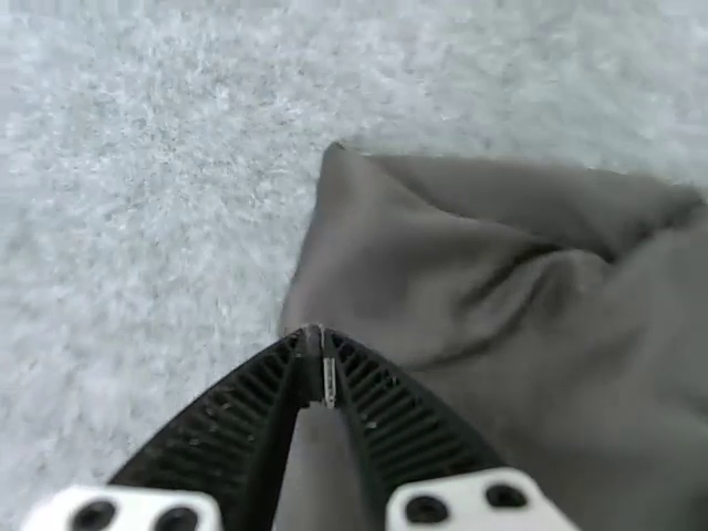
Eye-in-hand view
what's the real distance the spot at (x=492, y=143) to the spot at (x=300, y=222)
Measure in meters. 0.072 m
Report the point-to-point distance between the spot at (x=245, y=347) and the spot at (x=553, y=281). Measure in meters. 0.105 m
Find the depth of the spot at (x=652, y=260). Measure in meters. 0.170 m
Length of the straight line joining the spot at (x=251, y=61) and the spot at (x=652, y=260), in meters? 0.149 m
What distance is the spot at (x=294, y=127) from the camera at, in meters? 0.165 m
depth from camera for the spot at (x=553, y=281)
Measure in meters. 0.169 m
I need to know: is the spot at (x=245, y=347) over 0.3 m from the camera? no
